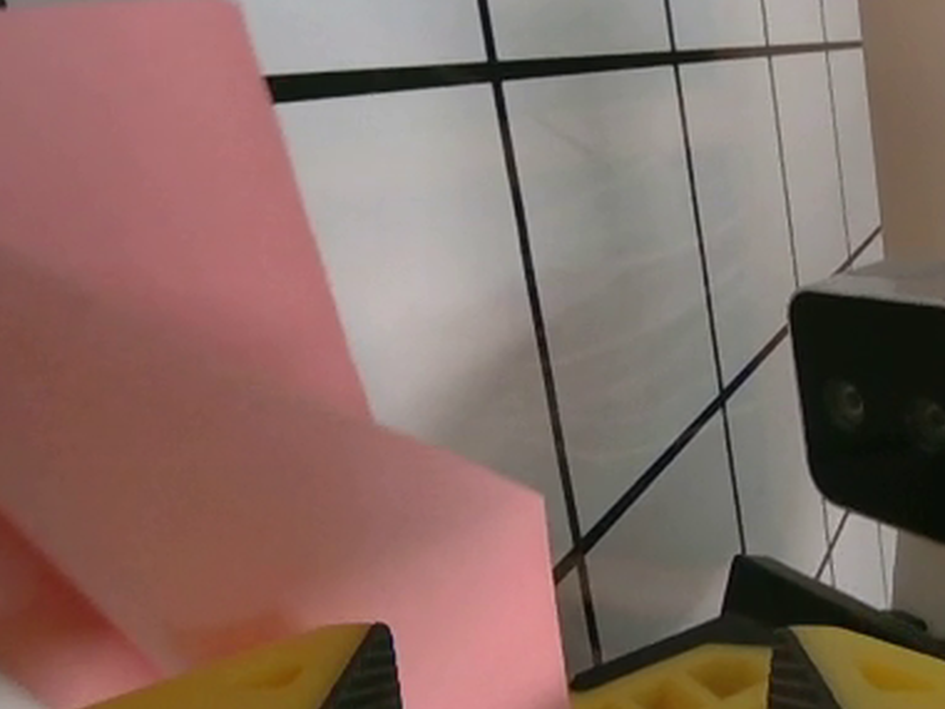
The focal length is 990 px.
sideways offset of the paper located at (103,282) from fingertips (millimeters): 53 left
the paper located at (103,282) forward separation from the fingertips along the tool axis (millimeters): 30
